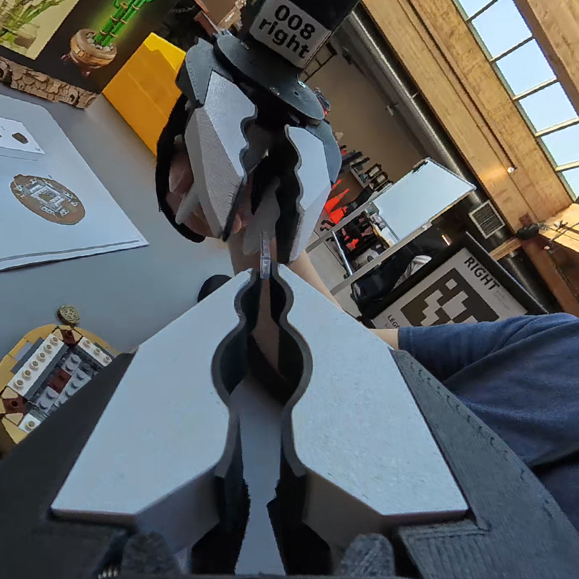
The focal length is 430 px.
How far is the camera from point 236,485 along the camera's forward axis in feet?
0.255

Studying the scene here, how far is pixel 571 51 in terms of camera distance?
13.267ft

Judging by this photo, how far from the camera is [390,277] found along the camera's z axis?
351.5cm

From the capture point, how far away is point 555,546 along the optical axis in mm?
60

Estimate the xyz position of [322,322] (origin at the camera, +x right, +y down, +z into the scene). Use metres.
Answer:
(0.007, 0.009, 0.105)

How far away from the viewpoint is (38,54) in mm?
408

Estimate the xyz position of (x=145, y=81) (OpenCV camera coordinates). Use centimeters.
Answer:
(-19.9, -28.0, 59.6)

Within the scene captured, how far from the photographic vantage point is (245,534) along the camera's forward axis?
0.304 meters

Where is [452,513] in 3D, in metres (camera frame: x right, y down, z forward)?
(0.024, 0.033, 0.064)

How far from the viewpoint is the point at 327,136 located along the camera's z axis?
0.840 feet

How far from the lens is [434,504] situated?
0.065m

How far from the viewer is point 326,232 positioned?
410.2 centimetres
